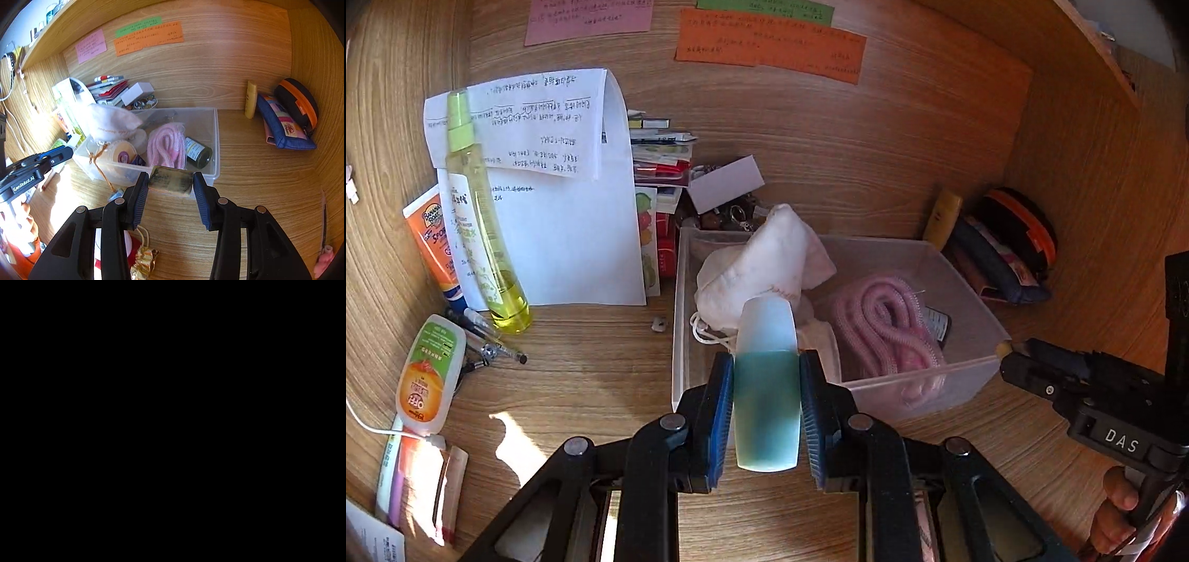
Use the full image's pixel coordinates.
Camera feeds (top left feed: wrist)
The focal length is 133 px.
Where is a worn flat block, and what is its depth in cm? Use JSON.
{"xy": [171, 181], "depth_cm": 11.6}
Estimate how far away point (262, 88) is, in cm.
29.1
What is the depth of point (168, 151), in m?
0.22
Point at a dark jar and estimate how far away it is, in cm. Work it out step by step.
Pixel: (199, 153)
Endpoints: (190, 163), (200, 143)
Span in the image = sqrt((200 - 190)^2 + (163 - 143)^2) = 22 px
Actual span: about 3.7 cm
Distance = focal length * actual span / span in the image = 133 * 3.7 / 22 = 22.4 cm
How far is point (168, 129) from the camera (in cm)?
23.7
